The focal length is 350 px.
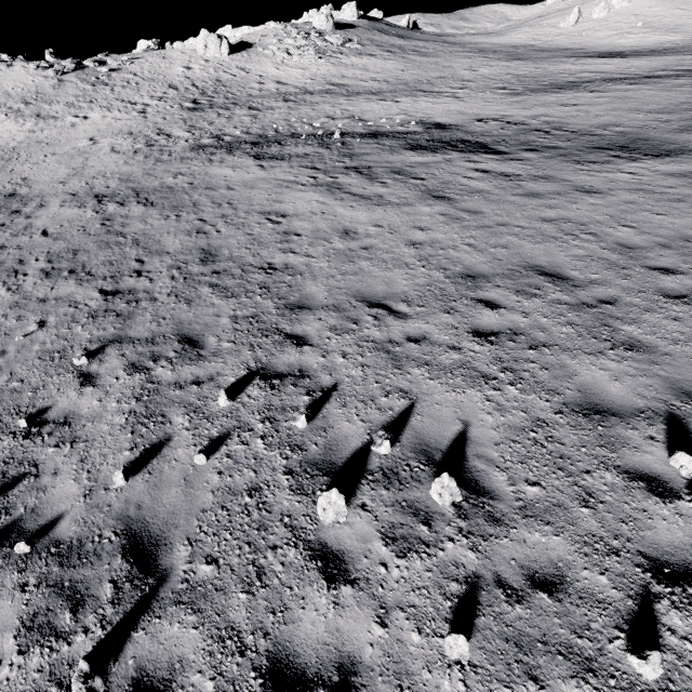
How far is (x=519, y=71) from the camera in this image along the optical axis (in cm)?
3322

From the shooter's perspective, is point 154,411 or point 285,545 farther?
point 154,411

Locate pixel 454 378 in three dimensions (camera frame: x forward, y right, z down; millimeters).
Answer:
(5918, 1859, 564)

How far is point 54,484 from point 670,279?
12.1 metres

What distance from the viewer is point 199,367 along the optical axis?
21.9 feet

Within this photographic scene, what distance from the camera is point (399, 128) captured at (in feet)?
68.9

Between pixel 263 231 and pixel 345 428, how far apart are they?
811 centimetres

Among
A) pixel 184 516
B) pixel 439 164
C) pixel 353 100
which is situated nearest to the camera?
pixel 184 516

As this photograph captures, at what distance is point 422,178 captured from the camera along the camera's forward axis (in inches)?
543

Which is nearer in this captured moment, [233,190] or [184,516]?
[184,516]

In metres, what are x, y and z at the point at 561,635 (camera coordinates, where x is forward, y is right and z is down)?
(3.37, 2.10, 2.81)

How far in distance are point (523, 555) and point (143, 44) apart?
61201 mm

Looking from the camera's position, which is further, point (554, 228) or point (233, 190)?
point (233, 190)

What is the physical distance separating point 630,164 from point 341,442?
15551 millimetres

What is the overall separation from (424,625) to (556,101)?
98.4 ft

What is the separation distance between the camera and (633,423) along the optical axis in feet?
16.4

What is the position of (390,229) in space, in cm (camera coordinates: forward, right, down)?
(1055, 137, -355)

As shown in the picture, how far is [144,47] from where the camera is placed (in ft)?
139

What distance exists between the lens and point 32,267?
414 inches

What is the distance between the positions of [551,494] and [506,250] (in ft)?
21.7

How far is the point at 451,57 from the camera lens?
42.6 metres

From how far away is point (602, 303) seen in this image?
7.09m

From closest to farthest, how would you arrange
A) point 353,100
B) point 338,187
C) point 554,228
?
point 554,228 → point 338,187 → point 353,100
